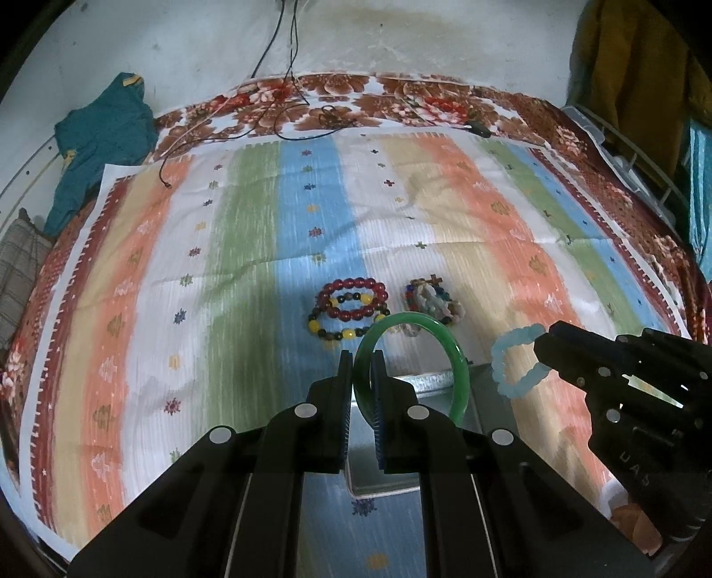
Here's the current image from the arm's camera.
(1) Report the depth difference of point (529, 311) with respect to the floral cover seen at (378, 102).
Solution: -33.2 cm
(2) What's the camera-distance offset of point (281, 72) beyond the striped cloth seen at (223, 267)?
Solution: 31.1 cm
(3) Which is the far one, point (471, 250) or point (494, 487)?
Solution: Point (471, 250)
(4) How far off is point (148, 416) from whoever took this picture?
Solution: 21.0 cm
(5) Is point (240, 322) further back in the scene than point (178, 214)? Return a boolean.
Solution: False
